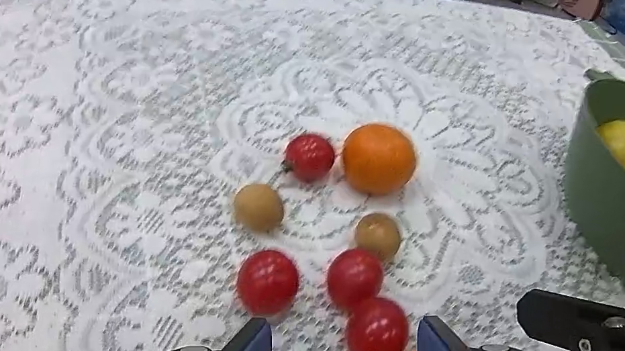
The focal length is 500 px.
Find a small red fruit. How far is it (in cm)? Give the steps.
Pixel: (309, 156)
Endpoints: (291, 141), (328, 173)
Size in the image = sqrt((328 - 291)**2 + (173 - 141)**2) = 49 px
Physical size ~ 3.0 cm
Depth = focal length * physical size / size in the image = 500 * 3.0 / 49 = 30.6 cm
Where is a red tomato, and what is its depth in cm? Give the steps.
Pixel: (268, 280)
Endpoints: (236, 282), (299, 282)
Size in the image = 299 - 236 = 63 px
Physical size ~ 3.0 cm
Depth = focal length * physical size / size in the image = 500 * 3.0 / 63 = 23.8 cm
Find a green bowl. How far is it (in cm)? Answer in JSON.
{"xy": [611, 207], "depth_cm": 28.3}
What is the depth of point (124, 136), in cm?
31.1
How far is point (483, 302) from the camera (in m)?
0.28
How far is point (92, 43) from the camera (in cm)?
38.6
